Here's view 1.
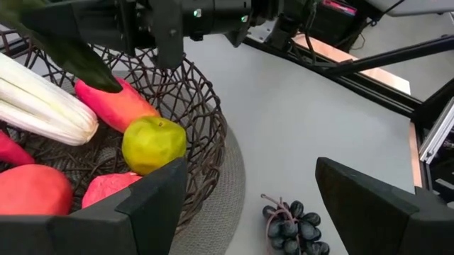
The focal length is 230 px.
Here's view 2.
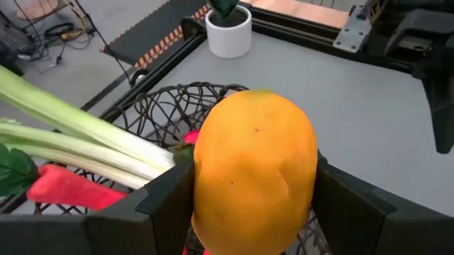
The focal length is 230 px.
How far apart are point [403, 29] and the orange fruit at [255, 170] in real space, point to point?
19 cm.

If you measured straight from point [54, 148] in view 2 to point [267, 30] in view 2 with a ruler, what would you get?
49 cm.

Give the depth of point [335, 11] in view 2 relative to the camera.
59 cm.

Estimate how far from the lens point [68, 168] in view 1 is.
29 cm.

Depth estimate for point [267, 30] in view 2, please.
55 cm.

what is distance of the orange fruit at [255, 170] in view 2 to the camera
8 cm.

